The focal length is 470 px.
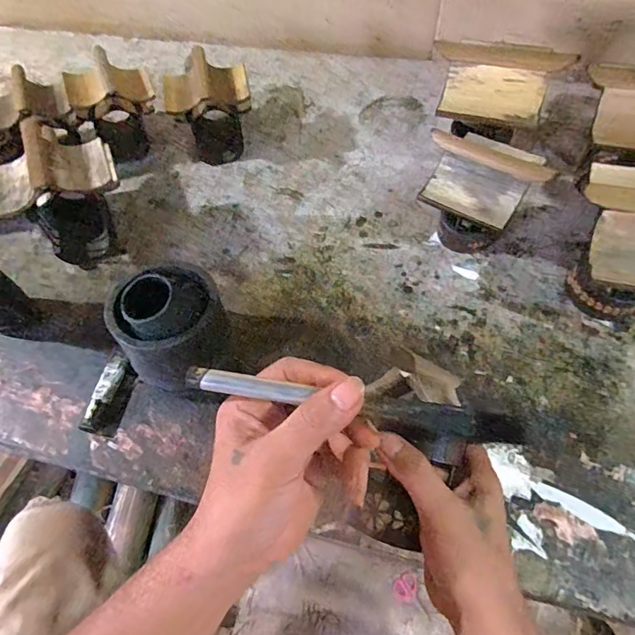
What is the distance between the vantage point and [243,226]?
2.030 feet

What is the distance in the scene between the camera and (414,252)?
57.7cm

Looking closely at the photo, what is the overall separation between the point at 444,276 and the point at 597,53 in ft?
1.452

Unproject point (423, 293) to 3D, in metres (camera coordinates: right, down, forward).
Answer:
(0.124, -0.029, 0.549)

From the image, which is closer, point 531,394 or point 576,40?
point 531,394

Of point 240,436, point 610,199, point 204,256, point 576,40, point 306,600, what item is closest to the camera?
point 240,436

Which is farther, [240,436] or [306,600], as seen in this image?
[306,600]

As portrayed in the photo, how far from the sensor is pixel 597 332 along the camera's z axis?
50.9 cm

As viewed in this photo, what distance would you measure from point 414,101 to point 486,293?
35.2 cm

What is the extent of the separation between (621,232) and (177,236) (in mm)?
504

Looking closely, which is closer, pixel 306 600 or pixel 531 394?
pixel 531 394

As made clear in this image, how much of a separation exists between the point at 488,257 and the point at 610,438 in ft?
0.764

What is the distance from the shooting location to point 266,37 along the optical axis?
811mm

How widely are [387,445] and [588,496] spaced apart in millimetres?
246

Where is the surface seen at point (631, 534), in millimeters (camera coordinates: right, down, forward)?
(270, 187, 406)

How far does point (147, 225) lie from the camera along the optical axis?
621 mm

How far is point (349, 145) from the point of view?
682 mm

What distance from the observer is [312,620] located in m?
0.837

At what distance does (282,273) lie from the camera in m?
0.577

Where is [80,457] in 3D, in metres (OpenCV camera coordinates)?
(-0.240, 0.141, 0.464)

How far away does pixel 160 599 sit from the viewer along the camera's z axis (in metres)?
0.254

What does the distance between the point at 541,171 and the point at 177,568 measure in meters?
0.482

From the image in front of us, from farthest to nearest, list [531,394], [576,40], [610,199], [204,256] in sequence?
[576,40]
[204,256]
[531,394]
[610,199]
